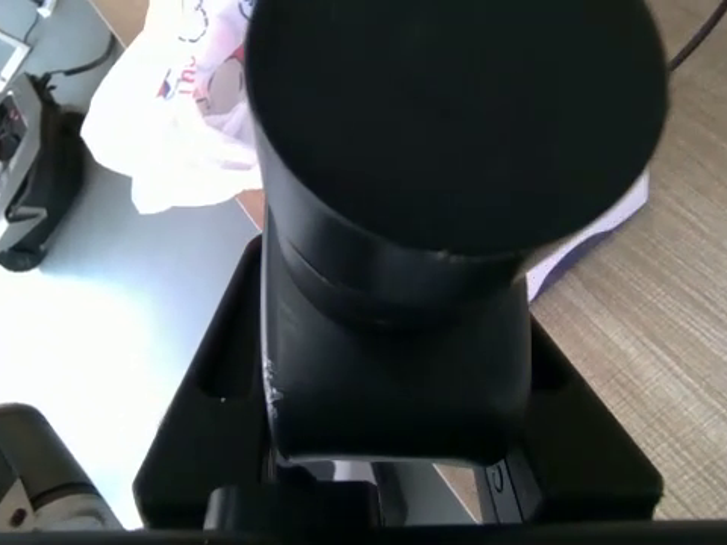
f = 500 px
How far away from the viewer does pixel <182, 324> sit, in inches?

53.5 in

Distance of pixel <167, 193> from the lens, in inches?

13.9 in

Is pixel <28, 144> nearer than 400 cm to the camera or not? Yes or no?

Yes

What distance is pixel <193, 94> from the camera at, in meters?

0.412 m

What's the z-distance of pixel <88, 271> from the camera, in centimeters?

160.1 cm

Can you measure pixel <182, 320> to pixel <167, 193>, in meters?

1.090 m

